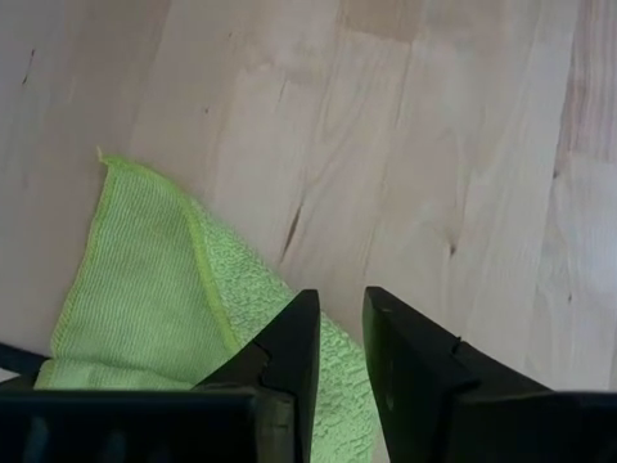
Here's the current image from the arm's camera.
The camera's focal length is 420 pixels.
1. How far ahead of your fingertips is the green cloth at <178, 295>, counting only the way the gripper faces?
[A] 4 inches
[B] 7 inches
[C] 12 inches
A
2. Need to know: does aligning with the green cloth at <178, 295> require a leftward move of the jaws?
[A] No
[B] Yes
B
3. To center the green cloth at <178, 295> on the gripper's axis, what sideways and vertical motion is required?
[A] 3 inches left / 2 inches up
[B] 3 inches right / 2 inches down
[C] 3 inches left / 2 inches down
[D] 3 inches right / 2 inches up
C
